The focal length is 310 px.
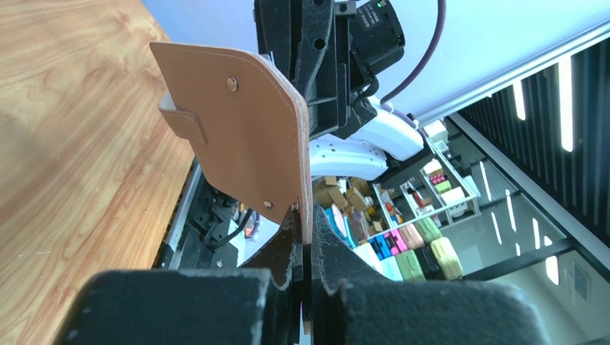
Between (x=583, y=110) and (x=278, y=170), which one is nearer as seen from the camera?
(x=278, y=170)

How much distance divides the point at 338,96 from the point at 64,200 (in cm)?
24.8

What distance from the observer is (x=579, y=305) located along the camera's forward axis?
3.492m

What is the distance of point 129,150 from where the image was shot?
0.362 metres

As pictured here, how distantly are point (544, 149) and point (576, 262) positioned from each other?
1.394m

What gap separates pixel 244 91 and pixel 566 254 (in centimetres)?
489.2

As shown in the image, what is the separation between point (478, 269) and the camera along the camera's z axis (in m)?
4.025

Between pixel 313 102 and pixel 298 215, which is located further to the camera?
pixel 313 102

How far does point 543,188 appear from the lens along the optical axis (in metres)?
4.070

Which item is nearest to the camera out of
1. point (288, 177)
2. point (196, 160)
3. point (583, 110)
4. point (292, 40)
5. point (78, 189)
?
point (288, 177)

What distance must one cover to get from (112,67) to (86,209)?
8.53 inches

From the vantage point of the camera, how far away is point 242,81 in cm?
13.1

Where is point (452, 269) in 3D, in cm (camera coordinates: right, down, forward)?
(174.1, 115.7, 378.7)

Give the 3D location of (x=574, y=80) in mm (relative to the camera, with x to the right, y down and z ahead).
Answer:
(2463, -886, 2869)

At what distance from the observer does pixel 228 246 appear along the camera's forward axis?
1.478ft

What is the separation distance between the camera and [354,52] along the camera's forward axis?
1.003 ft

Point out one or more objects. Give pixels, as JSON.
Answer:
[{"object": "card holder", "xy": [241, 133]}]

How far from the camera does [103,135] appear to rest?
0.336m
